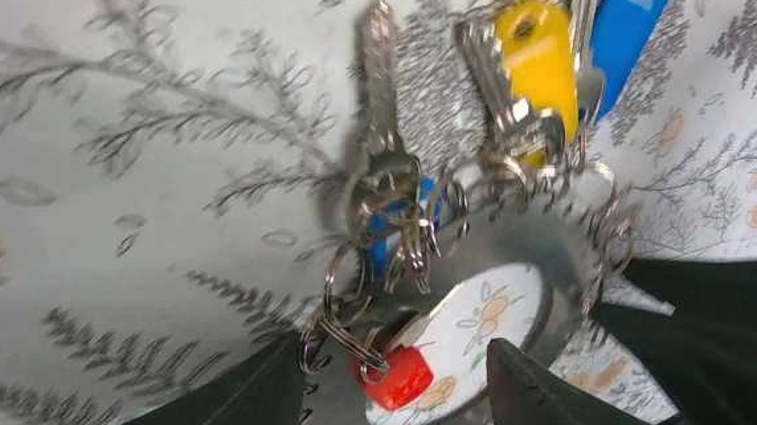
If the blue tag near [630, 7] were picked up and set down at the red key, it would have traveled across the image to the left.
For the red key versus the blue tag in the camera frame, the vertical direction is down.
